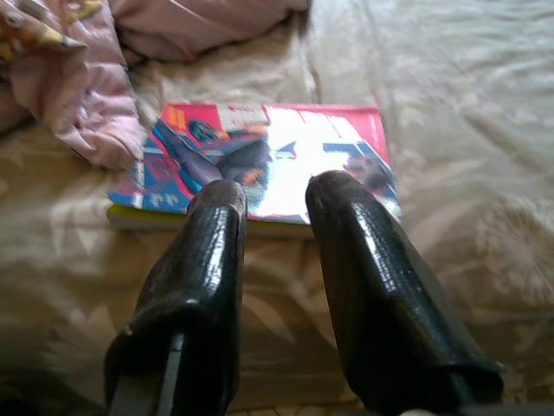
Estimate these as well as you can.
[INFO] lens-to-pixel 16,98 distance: 286 mm
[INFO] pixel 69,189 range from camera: 255 mm
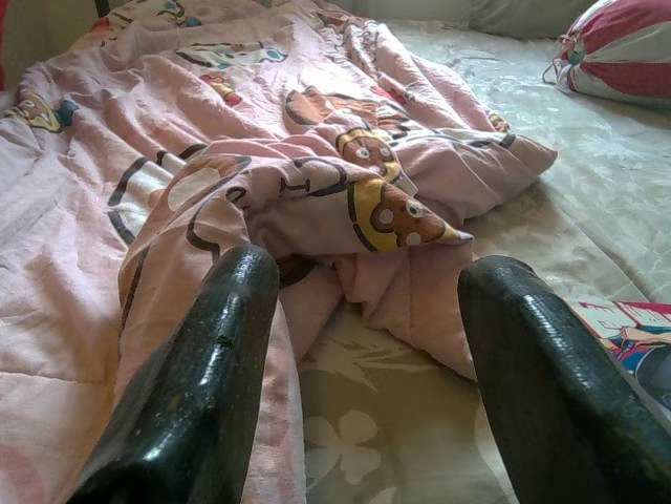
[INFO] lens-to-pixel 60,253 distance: 288 mm
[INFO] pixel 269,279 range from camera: 95 mm
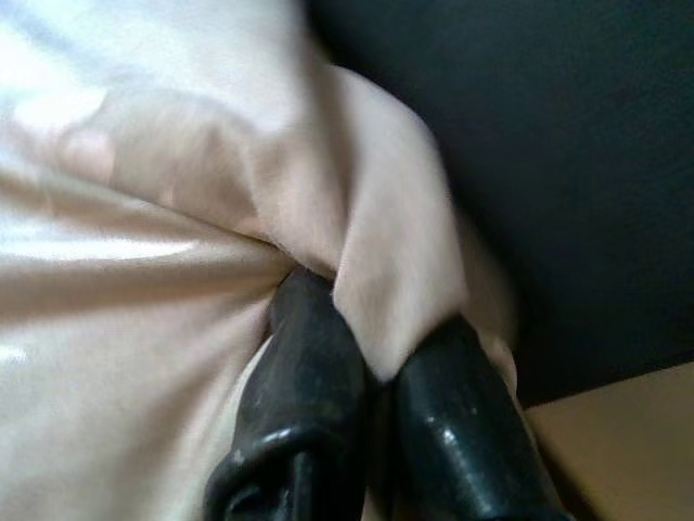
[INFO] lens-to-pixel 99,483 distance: 76 mm
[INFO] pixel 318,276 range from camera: 72 mm
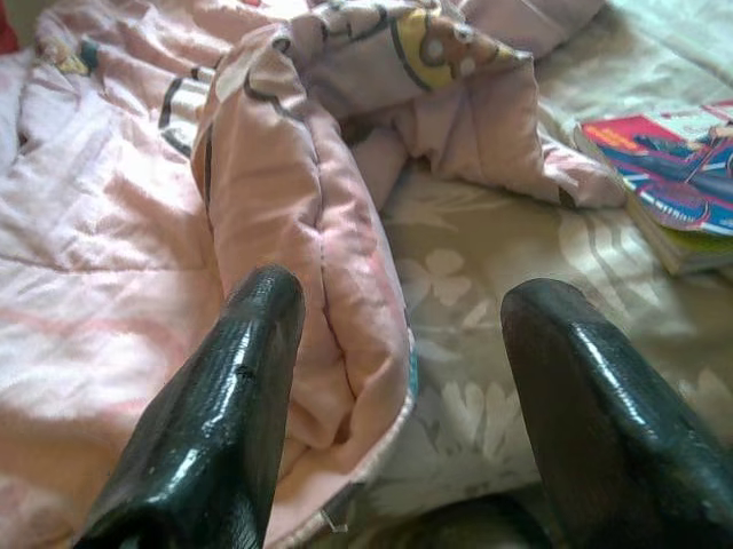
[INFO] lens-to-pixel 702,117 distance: 315 mm
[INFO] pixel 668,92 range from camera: 353 mm
